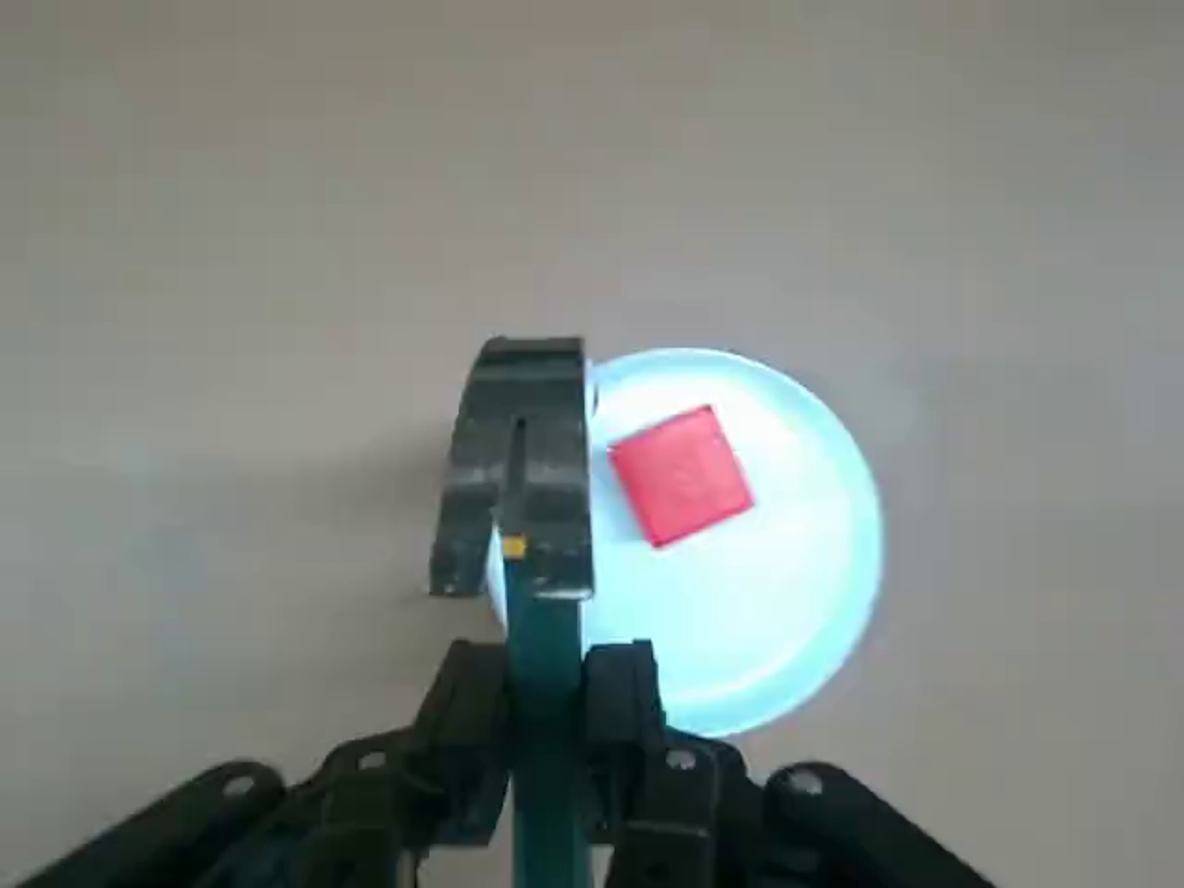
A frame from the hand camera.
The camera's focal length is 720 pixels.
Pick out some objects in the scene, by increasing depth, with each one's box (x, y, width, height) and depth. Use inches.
1. red cube: [610, 405, 143, 143]; 11.7 in
2. light blue plate: [583, 350, 299, 386]; 13.6 in

